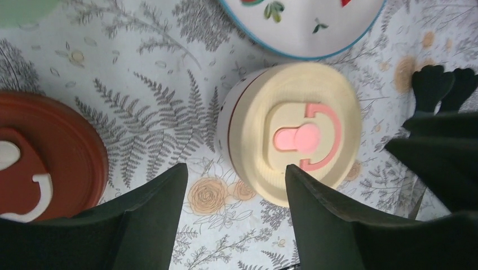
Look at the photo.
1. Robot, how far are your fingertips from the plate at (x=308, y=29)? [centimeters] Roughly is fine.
around 16 cm
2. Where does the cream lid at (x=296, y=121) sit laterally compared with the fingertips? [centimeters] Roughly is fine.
right by 4 cm
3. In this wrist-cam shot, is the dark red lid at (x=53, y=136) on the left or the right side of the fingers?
left
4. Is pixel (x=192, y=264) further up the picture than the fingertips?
no
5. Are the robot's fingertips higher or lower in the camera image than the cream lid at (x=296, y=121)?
lower
